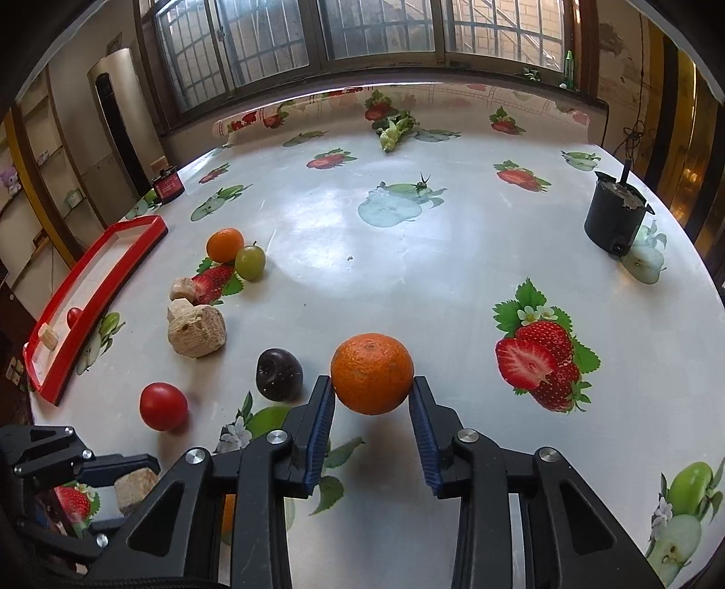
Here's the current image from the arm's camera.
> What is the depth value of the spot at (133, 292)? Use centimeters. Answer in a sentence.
From the viewpoint of this photo, the spot at (133, 292) is 23.6 cm away.
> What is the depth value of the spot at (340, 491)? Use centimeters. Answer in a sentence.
From the viewpoint of this photo, the spot at (340, 491) is 11.2 cm away.
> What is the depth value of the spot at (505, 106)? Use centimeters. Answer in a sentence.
From the viewpoint of this photo, the spot at (505, 106) is 40.7 cm away.
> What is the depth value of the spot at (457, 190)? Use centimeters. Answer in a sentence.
From the viewpoint of this photo, the spot at (457, 190) is 26.6 cm away.
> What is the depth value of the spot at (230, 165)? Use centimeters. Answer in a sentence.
From the viewpoint of this photo, the spot at (230, 165) is 45.3 cm away.
